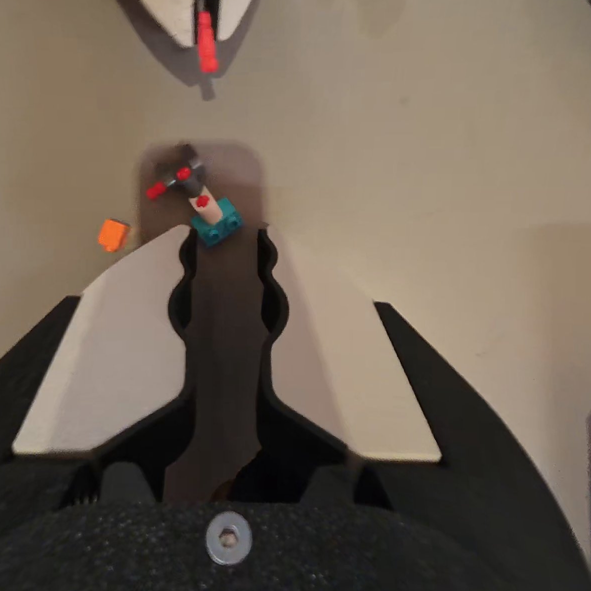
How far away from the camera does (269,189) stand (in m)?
0.151

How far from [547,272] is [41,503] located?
0.556 ft

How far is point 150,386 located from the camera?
72 millimetres

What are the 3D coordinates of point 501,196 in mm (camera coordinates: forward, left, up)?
(160, -73, 38)

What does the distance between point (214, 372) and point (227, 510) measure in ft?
0.329

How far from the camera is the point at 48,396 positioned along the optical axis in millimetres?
67

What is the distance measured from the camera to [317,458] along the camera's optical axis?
2.86 inches

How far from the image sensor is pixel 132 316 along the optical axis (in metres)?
0.085

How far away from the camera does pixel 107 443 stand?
62mm

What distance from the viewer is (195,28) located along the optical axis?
0.340ft

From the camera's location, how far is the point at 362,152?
154mm

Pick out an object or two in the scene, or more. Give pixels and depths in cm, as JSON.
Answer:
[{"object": "small lego assembly", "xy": [200, 198], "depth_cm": 13.5}, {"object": "teal brick", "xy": [216, 229], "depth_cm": 14.2}]

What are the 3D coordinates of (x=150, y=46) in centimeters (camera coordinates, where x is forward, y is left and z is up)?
(14.3, 5.8, 9.9)
